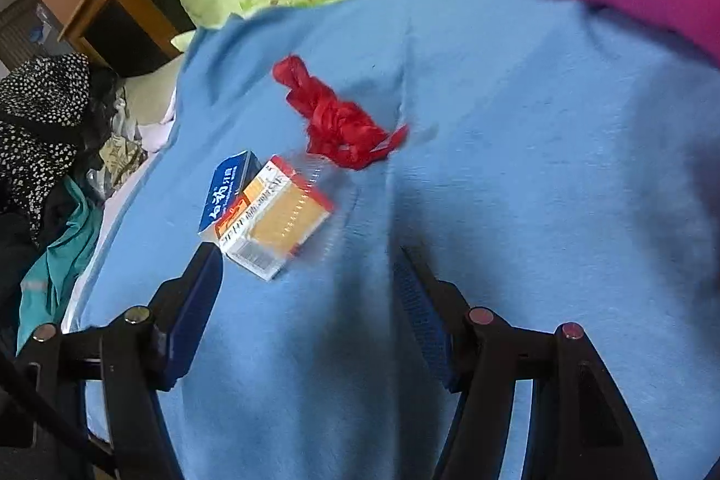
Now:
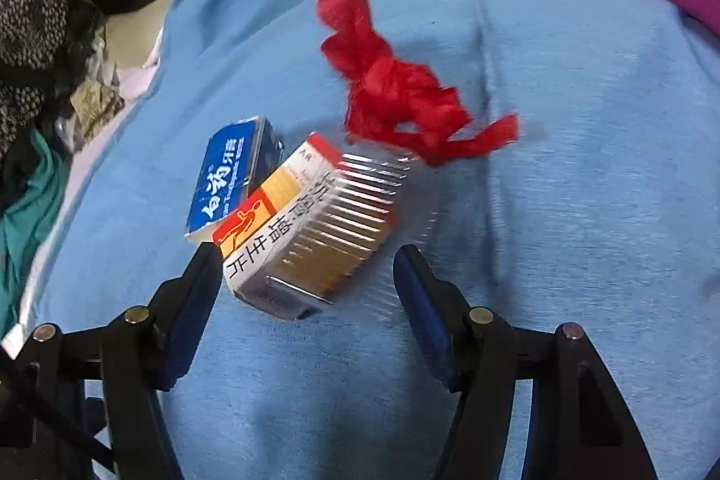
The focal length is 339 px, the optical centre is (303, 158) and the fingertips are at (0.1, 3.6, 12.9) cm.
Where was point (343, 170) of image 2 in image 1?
[288, 174]
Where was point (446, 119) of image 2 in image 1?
[363, 136]
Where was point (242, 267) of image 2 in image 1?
[230, 237]
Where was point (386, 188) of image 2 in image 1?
[314, 181]
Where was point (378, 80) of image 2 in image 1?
[319, 116]
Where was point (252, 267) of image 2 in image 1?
[236, 235]
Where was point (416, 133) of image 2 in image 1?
[348, 148]
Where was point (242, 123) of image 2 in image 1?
[235, 157]
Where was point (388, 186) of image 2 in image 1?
[314, 180]
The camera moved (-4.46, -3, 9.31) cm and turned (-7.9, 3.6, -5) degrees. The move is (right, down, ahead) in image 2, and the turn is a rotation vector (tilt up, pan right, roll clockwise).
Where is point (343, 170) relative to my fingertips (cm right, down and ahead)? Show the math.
In image 1: (288, 174)
Lens distortion: small
Without the rotation = (288, 174) rotated by (7.9, -3.6, 5) degrees = (267, 125)
Shift in x = 267 - 343 = -76 px
Pixels from centre = 267 - 303 = -36 px
Depth = (focal length * move right - pixels from centre * move ahead) / shift = (339 * (-4.46) - (-36) * 9.31) / (-76) = (-1511.94 - (-335.16)) / (-76) = -1176.78 / (-76) = 15.5 cm
Right of the camera = (x - centre x) * depth / focal length = (343 - 303) * 15.5 / 339 = 1.8 cm
Down from the camera = (y - centre y) * depth / focal length = (170 - 158) * 15.5 / 339 = 0.5 cm
Offset = (right, down, depth) - fingertips = (1.8, 0.5, 15.5) - (0.1, 3.6, 12.9) = (1.7, -3.1, 2.6) cm
Between the fingers? no
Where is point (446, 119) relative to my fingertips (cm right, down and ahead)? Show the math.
In image 1: (363, 136)
Lens distortion: too large to triangulate
Estimated depth: about 17.6 cm
Right of the camera: about 7.9 cm
Down from the camera: about -2.2 cm
Offset = (right, down, depth) - fingertips = (7.9, -2.2, 17.6) - (0.1, 3.6, 12.9) = (7.8, -5.8, 4.7) cm
Between the fingers? no
